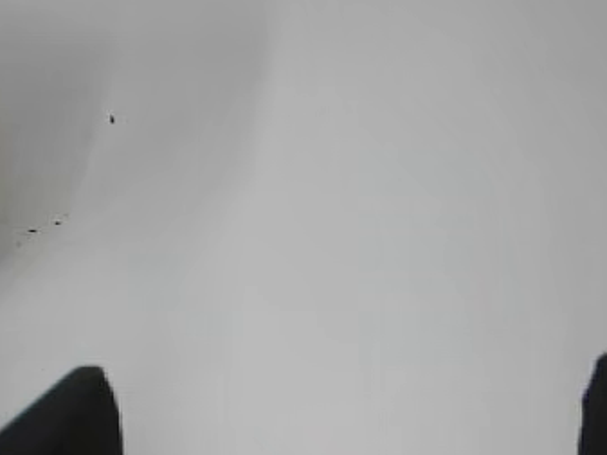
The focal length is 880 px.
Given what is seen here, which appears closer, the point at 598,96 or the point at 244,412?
the point at 244,412

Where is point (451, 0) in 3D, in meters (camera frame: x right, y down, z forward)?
(0.086, -0.132, 0.514)

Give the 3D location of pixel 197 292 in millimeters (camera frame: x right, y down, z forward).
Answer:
(-47, 29, 398)

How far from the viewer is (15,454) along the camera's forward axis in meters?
0.09

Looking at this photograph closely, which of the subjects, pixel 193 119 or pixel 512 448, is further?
pixel 193 119

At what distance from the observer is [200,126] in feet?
1.51

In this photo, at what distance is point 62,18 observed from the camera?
20.38 inches

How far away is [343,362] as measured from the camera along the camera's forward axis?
0.37m

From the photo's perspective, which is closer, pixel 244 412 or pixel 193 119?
pixel 244 412

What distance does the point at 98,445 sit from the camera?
11.0cm

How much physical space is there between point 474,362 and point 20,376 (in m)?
0.19

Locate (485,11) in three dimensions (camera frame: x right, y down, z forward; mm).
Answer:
(105, -124, 507)

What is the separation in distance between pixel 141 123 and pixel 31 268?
0.10 meters

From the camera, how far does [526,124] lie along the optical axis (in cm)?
45.1

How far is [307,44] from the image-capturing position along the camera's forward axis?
49.6cm

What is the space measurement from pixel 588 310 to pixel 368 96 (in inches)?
6.51

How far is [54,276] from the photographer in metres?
0.41

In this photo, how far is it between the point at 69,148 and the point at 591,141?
0.26 m

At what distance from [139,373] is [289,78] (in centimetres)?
18.7

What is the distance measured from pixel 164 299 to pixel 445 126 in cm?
16.9

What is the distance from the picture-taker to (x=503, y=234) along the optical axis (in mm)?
409
